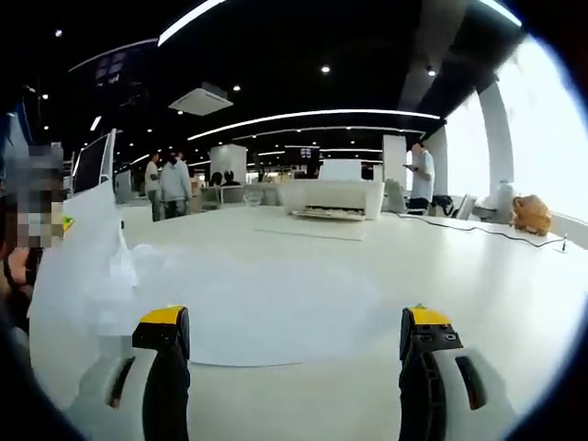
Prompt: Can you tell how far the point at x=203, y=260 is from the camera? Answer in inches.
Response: The camera is 11.7 in from the point at x=203, y=260.

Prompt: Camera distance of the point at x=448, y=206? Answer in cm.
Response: Estimated at 224.9 cm.

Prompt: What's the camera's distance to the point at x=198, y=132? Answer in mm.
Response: 4443 mm, roughly.

